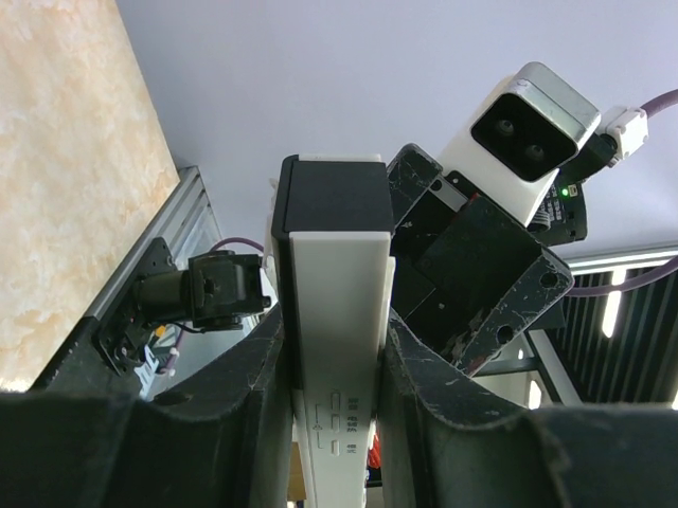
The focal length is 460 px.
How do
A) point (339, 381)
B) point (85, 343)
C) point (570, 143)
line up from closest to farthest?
point (339, 381), point (570, 143), point (85, 343)

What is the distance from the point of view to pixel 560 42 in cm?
67.3

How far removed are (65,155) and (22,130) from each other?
5.4 cm

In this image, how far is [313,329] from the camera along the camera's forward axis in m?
0.101

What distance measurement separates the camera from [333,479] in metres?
0.153

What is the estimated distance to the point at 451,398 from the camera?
0.245ft

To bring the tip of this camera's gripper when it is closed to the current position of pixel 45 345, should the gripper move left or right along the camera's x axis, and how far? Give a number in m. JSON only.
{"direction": "left", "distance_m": 0.254}

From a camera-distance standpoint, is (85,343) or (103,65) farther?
(103,65)

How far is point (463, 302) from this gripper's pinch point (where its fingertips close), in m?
0.112

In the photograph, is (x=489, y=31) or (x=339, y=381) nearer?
(x=339, y=381)

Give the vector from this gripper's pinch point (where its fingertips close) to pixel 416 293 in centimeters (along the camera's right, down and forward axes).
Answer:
(4.3, 0.2, 9.4)

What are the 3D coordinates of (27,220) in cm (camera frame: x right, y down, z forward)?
(-26.9, -2.9, 38.8)

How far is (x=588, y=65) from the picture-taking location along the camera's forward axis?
690mm

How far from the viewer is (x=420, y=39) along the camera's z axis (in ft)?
2.202

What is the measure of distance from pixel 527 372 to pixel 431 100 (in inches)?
201.79

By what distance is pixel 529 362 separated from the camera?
16.946ft

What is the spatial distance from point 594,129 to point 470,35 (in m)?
0.545

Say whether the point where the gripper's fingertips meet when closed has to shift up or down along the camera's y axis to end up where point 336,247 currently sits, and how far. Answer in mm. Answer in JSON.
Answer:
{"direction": "up", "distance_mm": 21}

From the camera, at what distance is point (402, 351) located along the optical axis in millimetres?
99

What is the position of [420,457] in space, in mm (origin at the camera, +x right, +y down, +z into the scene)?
(11, 28, 63)

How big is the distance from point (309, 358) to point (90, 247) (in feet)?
1.458

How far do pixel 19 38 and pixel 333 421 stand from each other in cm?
46.6

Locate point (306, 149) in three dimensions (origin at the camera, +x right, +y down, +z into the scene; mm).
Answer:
(-54, -174, 766)

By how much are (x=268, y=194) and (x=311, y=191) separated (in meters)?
0.736

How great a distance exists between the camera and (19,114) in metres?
0.394

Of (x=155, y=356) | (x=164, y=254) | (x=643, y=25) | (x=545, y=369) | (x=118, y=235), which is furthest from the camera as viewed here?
(x=545, y=369)

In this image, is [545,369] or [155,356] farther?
[545,369]
